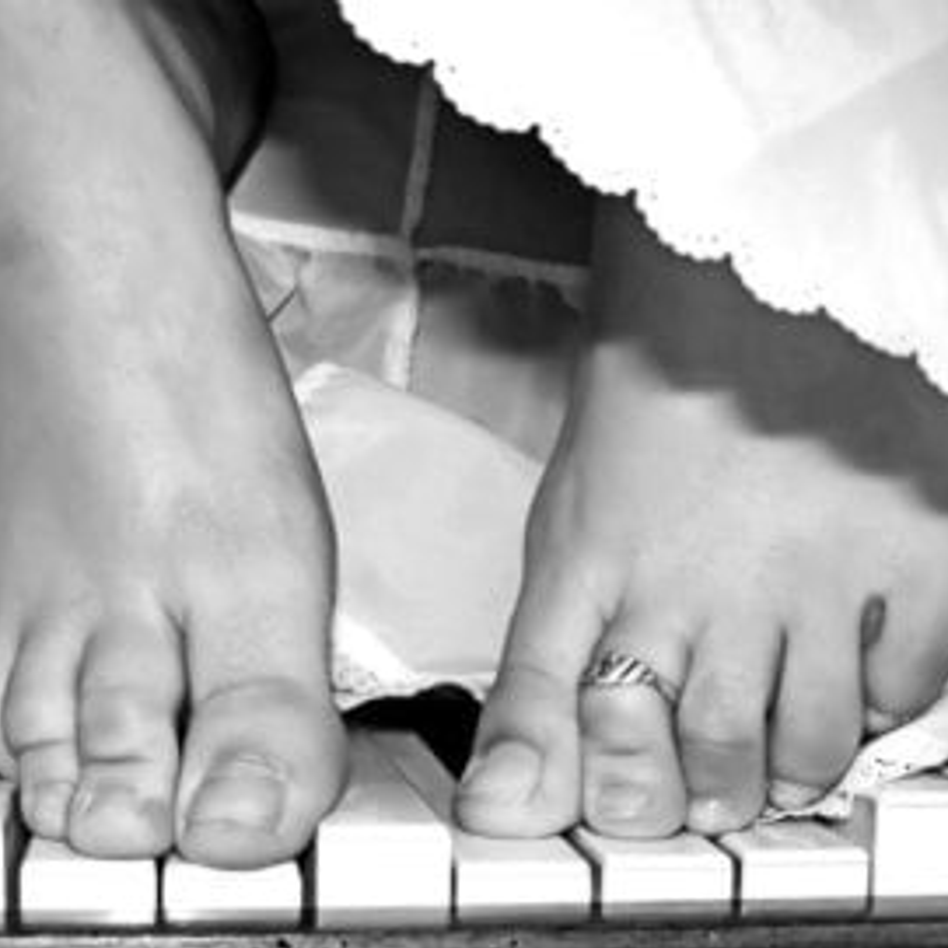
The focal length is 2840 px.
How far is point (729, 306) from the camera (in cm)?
51.0
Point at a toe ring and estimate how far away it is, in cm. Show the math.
Location: (627, 676)
Opposite edges: (589, 666), (680, 690)
Apparent size = √((680 - 589)² + (690 - 666)²) = 94 px
Real size ≈ 1.7 cm
Distance from the camera = focal length × real size / apparent size = 2840 × 1.7 / 94 = 51.4 cm
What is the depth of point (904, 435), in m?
0.508
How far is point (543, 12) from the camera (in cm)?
44.6
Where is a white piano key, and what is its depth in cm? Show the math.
Location: (494, 858)
Opposite edges: (372, 736), (585, 918)
Apparent size = √((585 - 372)² + (918 - 736)²) = 280 px
Real size ≈ 4.3 cm
Distance from the camera = focal length × real size / apparent size = 2840 × 4.3 / 280 = 43.6 cm
